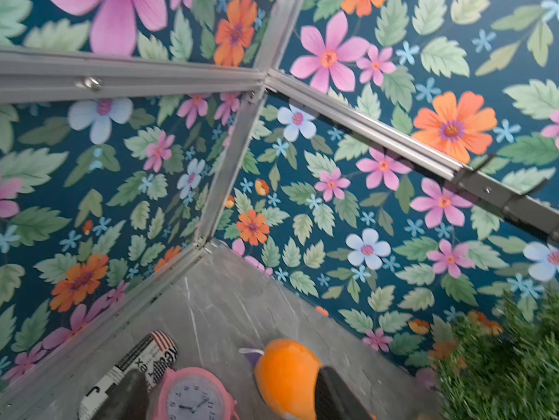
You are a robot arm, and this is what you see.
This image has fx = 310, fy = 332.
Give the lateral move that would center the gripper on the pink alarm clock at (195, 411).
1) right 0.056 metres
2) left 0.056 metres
2
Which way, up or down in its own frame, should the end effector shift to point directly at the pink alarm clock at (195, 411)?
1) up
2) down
2
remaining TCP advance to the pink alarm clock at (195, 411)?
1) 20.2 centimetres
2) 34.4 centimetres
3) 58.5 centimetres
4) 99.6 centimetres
1
